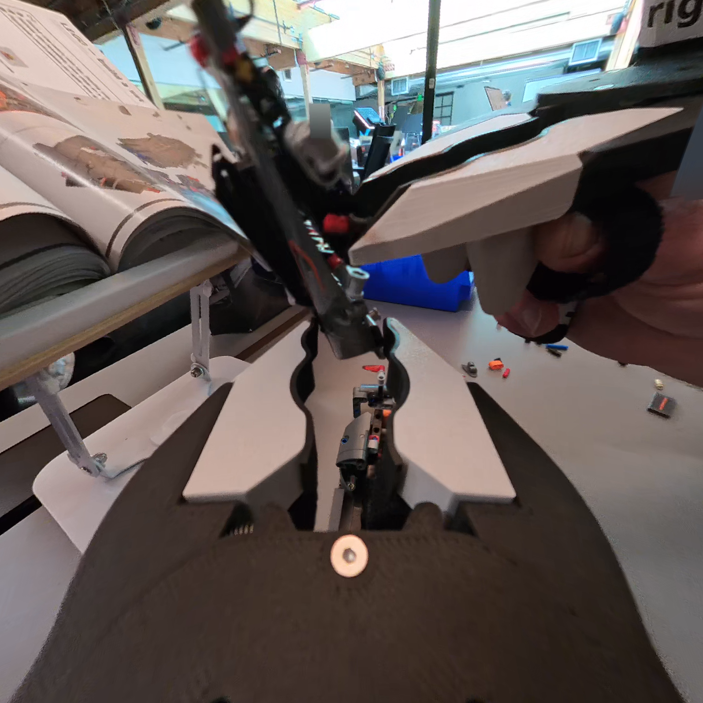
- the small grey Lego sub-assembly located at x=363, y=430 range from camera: 239 mm
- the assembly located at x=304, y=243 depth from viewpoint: 88 mm
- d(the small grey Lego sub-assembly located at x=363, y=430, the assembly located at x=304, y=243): 181 mm
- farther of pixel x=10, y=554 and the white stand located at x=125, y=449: the white stand located at x=125, y=449
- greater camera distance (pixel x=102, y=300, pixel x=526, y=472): pixel x=102, y=300
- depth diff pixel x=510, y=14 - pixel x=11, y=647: 4119 mm
